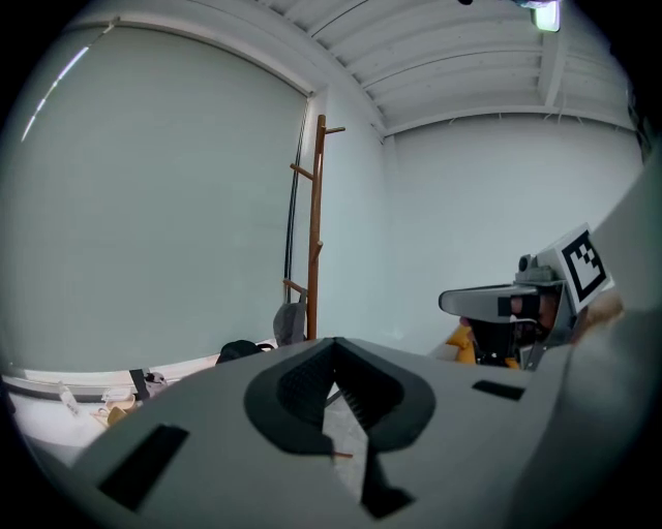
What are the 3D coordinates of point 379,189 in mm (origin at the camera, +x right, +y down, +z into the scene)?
(455, -734, 1400)

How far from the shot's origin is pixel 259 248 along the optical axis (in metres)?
0.82

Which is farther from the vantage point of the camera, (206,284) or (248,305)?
(248,305)

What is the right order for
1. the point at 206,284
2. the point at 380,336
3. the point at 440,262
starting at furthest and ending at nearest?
the point at 380,336
the point at 440,262
the point at 206,284

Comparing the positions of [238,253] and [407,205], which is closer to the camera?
[238,253]

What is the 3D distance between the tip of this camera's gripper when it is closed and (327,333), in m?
0.90

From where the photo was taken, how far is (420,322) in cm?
133.6

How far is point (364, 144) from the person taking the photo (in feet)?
3.85

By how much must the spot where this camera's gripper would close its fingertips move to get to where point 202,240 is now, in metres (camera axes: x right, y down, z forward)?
(-0.606, -0.167, 0.482)

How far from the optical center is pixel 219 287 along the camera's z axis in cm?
66.9

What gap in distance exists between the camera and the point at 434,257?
1279mm

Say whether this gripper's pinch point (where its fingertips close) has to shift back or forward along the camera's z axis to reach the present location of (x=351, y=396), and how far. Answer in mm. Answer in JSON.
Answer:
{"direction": "back", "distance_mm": 23}

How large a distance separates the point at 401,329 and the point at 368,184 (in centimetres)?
142.3

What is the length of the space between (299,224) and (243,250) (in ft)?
1.18

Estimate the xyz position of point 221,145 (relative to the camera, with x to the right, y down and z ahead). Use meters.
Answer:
(-0.562, -0.611, 0.578)

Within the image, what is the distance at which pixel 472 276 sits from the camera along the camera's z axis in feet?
3.52

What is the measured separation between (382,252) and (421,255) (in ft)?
1.24

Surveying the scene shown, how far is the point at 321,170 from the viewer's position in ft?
1.55

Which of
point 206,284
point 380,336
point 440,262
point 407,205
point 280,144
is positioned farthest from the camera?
point 380,336

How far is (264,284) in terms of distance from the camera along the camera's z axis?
858 millimetres

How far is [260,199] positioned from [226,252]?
1.128 feet

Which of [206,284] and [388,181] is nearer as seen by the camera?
[206,284]

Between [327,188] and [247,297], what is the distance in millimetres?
764

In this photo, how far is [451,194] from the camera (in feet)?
3.81

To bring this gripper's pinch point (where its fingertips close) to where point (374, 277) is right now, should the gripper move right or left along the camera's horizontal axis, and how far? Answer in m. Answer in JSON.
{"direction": "right", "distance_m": 0.380}

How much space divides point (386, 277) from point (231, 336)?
1.42m

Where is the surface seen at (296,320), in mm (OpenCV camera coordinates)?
(-107, 167, 442)
